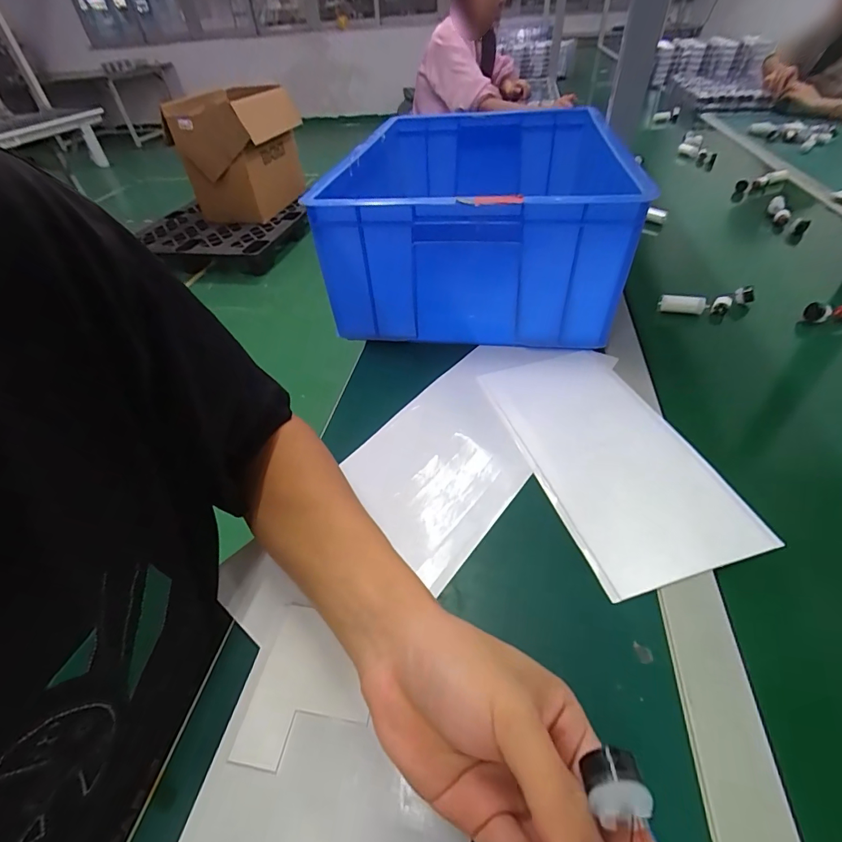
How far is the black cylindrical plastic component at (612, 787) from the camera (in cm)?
15.4
